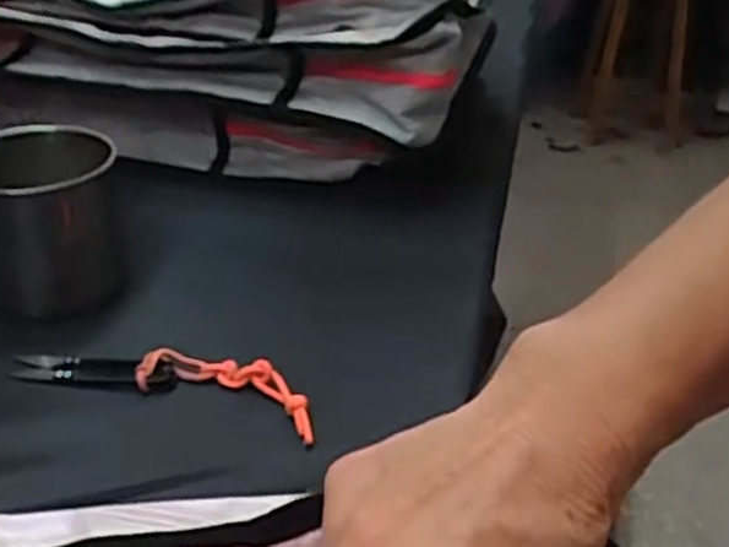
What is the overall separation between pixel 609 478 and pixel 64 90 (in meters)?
0.608

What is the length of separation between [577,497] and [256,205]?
46.1 centimetres

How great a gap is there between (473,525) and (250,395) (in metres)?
0.265

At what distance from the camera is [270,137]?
693mm

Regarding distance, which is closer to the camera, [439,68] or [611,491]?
[611,491]

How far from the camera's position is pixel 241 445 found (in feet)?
1.509

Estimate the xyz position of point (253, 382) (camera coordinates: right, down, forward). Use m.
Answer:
(-0.063, 0.061, 0.487)

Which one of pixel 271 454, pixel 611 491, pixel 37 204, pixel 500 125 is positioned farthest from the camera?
pixel 500 125

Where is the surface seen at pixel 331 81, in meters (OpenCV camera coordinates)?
(-0.025, -0.147, 0.670)

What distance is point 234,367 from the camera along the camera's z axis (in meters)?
0.488

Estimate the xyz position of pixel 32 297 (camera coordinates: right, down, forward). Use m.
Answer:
(-0.220, 0.016, 0.568)

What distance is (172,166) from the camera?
74.4 cm

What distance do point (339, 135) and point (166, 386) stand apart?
26.4 centimetres

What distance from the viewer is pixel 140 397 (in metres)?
0.482

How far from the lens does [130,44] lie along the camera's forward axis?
0.699 m

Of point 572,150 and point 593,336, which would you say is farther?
point 572,150

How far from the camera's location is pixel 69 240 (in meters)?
0.552

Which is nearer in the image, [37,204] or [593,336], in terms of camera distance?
[593,336]

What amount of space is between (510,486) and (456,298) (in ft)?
1.273

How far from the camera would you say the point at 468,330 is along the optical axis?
2.096ft

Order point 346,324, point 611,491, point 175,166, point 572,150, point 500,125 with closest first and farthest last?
point 611,491 → point 346,324 → point 175,166 → point 500,125 → point 572,150

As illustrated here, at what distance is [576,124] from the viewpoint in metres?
2.862

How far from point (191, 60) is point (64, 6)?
0.430ft
